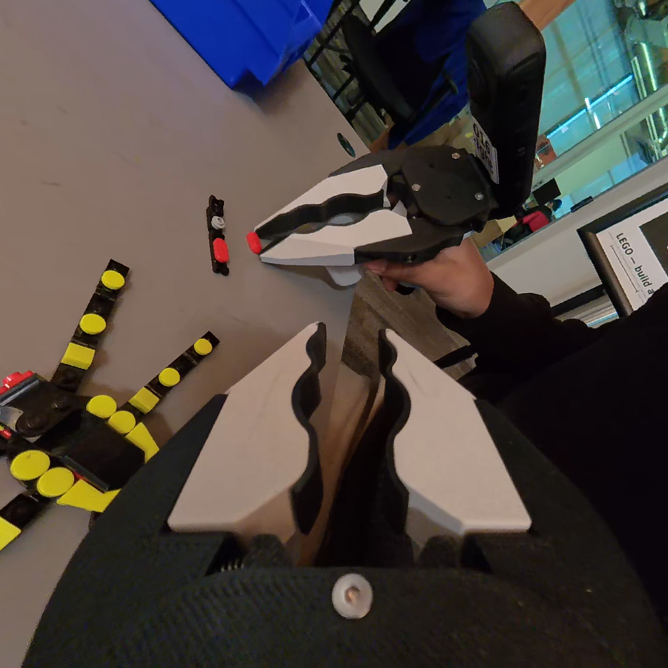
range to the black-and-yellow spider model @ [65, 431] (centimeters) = 11
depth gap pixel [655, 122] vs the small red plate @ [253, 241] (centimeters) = 342
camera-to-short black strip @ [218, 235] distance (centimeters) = 22
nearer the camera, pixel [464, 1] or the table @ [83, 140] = table @ [83, 140]
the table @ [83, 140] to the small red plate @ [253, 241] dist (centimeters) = 10
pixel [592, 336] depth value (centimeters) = 33
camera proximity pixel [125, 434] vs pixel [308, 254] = pixel [125, 434]
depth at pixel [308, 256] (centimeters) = 23
